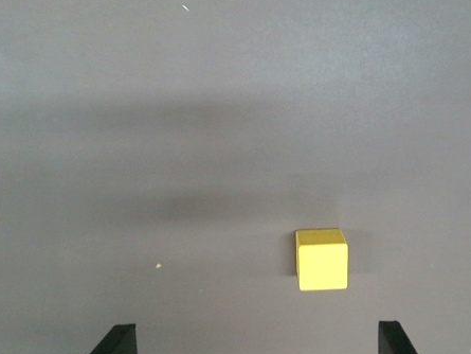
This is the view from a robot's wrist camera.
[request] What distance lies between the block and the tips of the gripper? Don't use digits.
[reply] two hundred fifty-seven millimetres
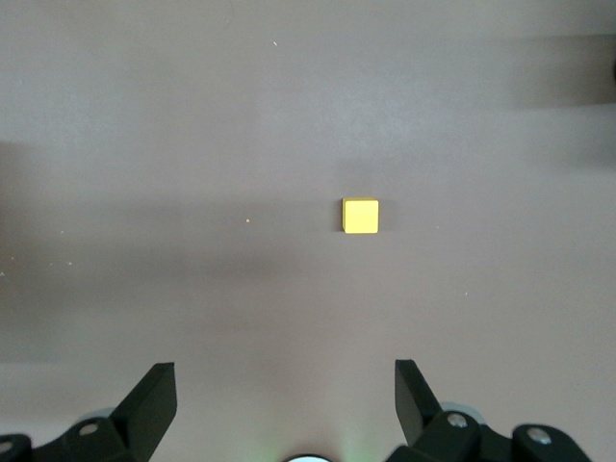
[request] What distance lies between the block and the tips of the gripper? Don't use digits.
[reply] four hundred fifteen millimetres
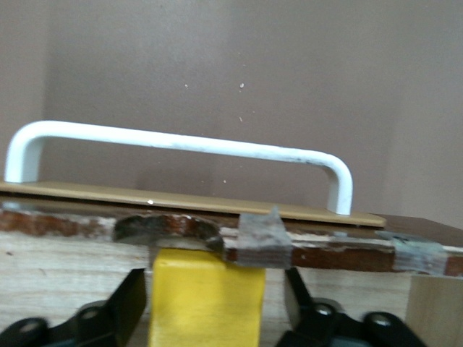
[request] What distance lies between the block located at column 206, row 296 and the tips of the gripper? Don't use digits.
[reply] forty-three millimetres
